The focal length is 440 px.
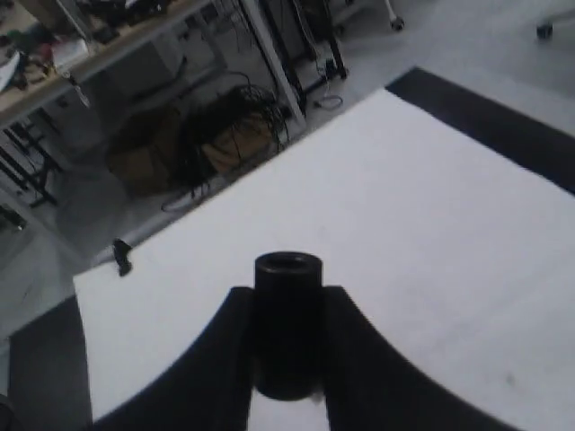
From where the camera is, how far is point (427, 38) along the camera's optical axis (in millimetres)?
2196

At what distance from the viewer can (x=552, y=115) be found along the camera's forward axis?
1.558 meters

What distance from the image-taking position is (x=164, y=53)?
2951 millimetres

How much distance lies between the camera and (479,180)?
55.8cm

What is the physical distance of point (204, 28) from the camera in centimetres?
292.7

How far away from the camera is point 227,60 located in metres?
2.949

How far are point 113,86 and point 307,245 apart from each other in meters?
3.172

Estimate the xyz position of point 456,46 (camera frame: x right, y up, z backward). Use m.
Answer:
(0.781, 0.690, -2.054)

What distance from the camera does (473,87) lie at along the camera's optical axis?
1.815m

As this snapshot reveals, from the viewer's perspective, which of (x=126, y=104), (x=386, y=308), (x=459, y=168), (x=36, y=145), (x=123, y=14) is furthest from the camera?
(x=126, y=104)

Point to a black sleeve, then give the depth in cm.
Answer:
(287, 337), 10.6 cm

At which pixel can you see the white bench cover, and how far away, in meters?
[430,206], 0.559 meters

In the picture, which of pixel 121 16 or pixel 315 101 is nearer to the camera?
pixel 121 16

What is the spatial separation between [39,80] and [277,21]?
1.184m

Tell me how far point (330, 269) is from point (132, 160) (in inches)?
67.50

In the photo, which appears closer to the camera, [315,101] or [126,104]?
[315,101]

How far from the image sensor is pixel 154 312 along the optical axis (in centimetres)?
61.9

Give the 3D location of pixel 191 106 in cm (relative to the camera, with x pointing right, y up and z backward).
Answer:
(-58.1, 54.7, -270.1)

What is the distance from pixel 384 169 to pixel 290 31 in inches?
76.23
